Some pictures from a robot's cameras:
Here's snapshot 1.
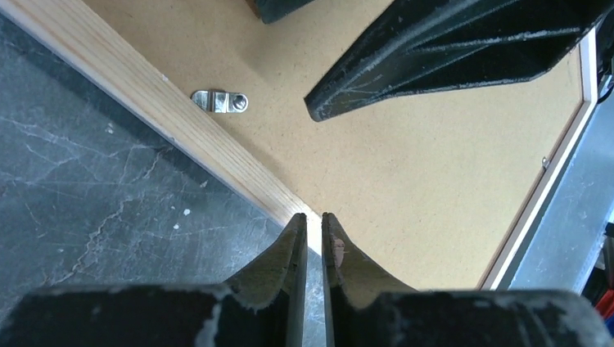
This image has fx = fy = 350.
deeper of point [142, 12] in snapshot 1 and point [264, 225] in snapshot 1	point [264, 225] in snapshot 1
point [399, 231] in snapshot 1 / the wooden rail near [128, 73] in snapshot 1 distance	187 millimetres
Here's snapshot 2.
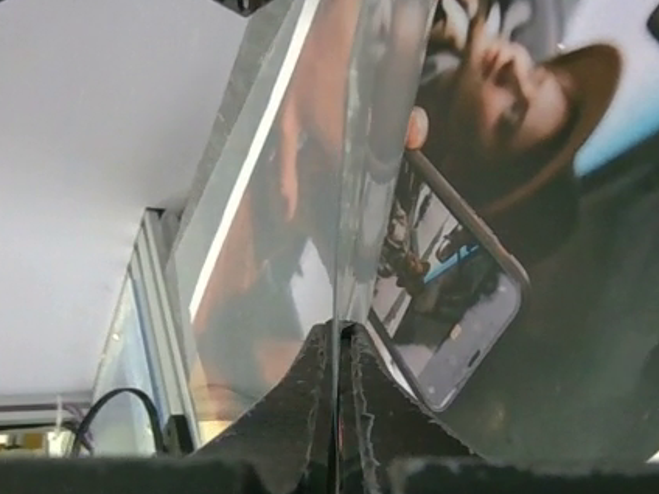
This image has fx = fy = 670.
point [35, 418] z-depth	747 millimetres
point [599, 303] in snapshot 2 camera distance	184 millimetres
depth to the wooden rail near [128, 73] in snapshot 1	110 millimetres
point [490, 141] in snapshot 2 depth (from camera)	227 millimetres
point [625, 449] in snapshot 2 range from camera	173 millimetres
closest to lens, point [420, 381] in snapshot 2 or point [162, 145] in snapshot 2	point [420, 381] in snapshot 2
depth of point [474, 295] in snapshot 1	33 millimetres
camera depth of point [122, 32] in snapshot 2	511 millimetres
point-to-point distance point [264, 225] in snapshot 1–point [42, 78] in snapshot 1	106 millimetres
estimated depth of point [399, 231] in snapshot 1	237 millimetres
